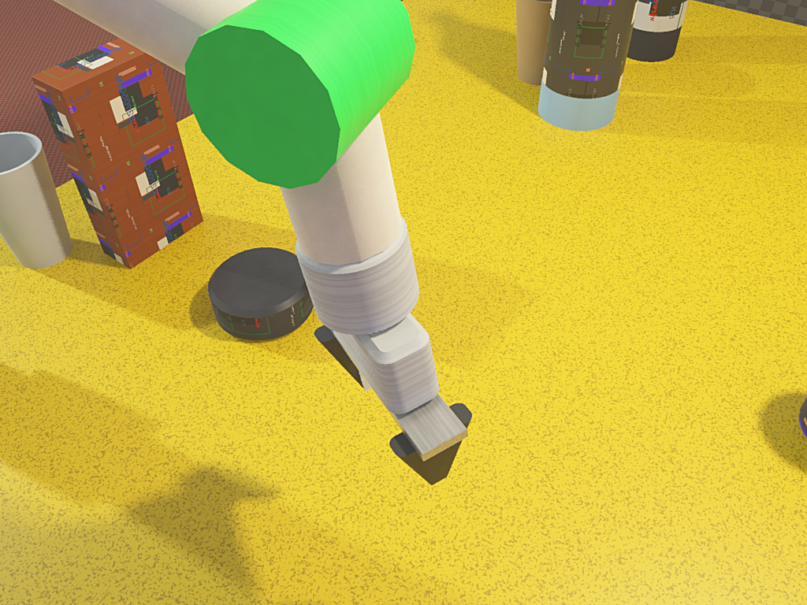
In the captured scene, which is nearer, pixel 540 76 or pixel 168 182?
pixel 168 182

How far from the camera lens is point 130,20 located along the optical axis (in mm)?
237

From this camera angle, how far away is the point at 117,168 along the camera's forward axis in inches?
23.35

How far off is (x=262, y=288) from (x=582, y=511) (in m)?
0.30

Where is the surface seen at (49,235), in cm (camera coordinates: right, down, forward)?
(-31.6, -6.0, 63.5)

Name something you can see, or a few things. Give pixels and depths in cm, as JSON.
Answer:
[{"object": "box", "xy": [122, 148], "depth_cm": 58.9}]

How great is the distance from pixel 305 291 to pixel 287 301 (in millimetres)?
20

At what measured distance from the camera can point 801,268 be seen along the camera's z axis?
634mm

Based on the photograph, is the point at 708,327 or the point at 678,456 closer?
the point at 678,456

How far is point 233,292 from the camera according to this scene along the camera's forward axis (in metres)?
0.57

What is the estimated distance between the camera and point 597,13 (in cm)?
71.2

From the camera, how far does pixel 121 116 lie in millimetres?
576

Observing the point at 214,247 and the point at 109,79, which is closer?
the point at 109,79

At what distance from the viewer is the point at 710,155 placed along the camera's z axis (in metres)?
0.77

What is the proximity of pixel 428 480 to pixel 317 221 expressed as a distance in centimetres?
14.8

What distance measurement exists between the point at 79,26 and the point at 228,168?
7.778 ft

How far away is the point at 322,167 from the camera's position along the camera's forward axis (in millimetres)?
233

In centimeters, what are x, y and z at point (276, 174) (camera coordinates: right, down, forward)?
(-4.4, -4.4, 24.4)
